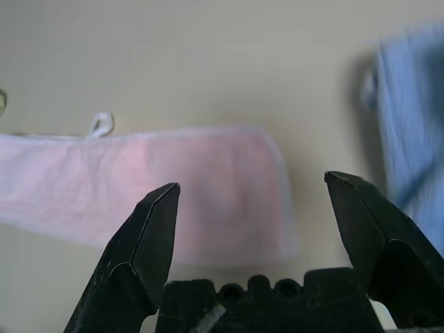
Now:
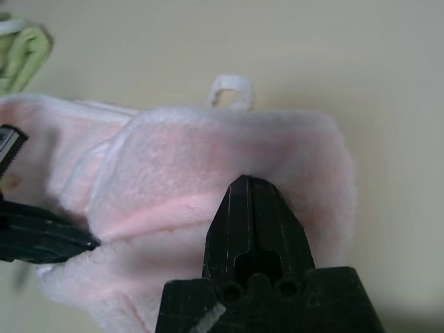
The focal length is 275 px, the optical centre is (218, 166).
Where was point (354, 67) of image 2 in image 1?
[169, 78]
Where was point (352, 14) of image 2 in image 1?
[170, 44]
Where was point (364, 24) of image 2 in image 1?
[175, 50]
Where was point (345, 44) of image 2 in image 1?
[166, 63]
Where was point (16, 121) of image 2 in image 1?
out of view
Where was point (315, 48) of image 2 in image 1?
[152, 67]
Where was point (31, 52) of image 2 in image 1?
out of view
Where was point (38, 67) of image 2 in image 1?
out of view
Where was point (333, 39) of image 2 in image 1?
[161, 61]
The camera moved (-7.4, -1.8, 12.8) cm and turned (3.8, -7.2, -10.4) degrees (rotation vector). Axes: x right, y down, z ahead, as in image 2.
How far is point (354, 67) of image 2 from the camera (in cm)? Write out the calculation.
Same point in image 1: (169, 78)
Lens distortion: small
With the camera's turn undone = (169, 78) rotated by (-3.8, 7.2, 10.4) degrees = (219, 94)
Shift in x = 219 - 354 = -135 px
Pixels from centre = 219 - 218 = 1 px
Depth = (focal length * move right - pixels from centre * move ahead) / shift = (275 * (-7.4) - 1 * 12.8) / (-135) = (-2035 - 12.8) / (-135) = -2047.8 / (-135) = 15.2 cm
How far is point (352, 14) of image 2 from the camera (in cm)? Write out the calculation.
Same point in image 1: (170, 44)
Lens distortion: small
With the camera's turn undone = (170, 44) rotated by (-3.8, 7.2, 10.4) degrees = (226, 63)
Shift in x = 226 - 352 = -126 px
Pixels from centre = 226 - 218 = 8 px
Depth = (focal length * move right - pixels from centre * move ahead) / shift = (275 * (-7.4) - 8 * 12.8) / (-126) = (-2035 - 102.4) / (-126) = -2137.4 / (-126) = 17.0 cm
